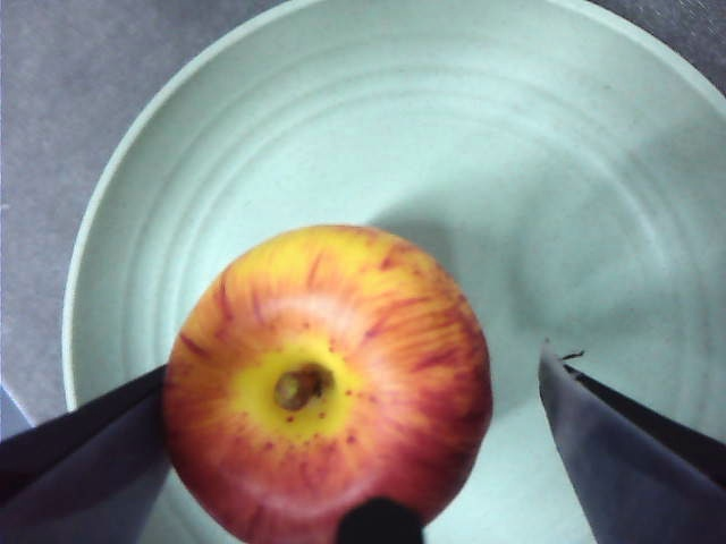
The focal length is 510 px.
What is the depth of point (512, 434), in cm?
15.0
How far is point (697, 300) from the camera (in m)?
0.142
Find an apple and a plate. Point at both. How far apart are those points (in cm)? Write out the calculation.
Apple: pixel (329, 384), depth ≈ 9.5 cm
Plate: pixel (533, 138), depth ≈ 14.5 cm
Gap across the image ≈ 7.9 cm
Depth gap = 14.5 - 9.5 = 5.0 cm
Distance = √(gap across the image² + depth gap²) = √(7.9² + 5.0²) = 9.3 cm
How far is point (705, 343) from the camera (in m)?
0.141
